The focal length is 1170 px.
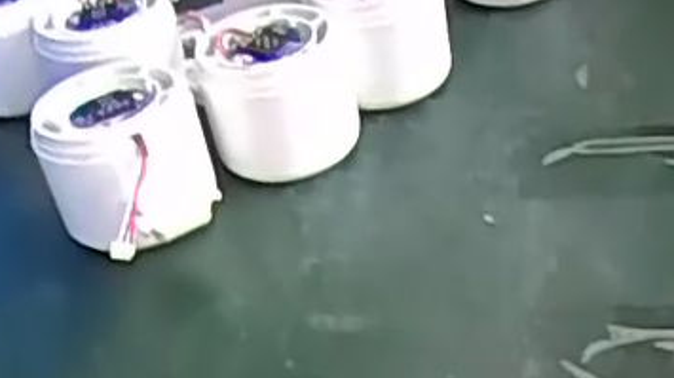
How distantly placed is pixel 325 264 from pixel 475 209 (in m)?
0.06

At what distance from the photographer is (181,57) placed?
498 mm

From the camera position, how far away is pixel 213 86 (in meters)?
0.44

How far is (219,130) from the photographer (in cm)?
44.6

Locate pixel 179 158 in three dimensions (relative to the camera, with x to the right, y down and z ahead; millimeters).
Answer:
(-55, -11, 413)

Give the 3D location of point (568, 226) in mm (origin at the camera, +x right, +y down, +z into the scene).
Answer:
(81, 13, 403)

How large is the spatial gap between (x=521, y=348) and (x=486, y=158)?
4.01 inches

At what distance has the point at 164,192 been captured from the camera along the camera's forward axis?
1.326 ft

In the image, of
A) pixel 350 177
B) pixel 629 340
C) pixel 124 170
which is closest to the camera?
pixel 629 340

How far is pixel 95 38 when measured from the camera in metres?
0.48

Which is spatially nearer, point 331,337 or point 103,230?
point 331,337

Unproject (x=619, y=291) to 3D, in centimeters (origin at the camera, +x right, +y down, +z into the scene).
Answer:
(9.2, 3.3, 37.3)

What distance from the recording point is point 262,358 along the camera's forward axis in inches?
14.95

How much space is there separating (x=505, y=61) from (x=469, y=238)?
0.407 ft

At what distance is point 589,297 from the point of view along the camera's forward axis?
1.225 feet

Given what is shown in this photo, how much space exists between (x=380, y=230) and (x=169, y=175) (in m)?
0.08

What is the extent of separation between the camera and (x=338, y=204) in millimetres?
437

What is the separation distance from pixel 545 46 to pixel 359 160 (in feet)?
0.37

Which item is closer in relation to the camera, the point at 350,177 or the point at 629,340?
the point at 629,340

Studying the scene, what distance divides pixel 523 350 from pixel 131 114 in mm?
161

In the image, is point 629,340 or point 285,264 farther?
point 285,264

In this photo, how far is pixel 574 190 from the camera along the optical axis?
423mm

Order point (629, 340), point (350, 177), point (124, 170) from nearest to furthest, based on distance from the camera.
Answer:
point (629, 340) → point (124, 170) → point (350, 177)
